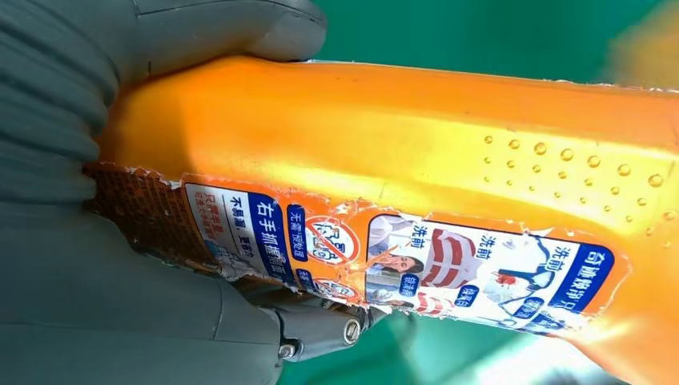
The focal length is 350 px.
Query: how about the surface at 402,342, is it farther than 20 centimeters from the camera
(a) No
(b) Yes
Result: (b)
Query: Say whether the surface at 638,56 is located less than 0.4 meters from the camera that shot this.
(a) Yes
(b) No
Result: (a)
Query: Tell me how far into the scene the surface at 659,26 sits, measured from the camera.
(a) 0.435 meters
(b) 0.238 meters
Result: (b)
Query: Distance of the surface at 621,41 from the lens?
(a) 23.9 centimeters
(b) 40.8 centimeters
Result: (a)
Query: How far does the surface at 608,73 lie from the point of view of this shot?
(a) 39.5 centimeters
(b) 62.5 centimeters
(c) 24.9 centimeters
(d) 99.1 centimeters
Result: (c)
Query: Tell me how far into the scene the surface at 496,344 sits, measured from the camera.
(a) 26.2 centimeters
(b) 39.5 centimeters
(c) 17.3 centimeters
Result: (b)
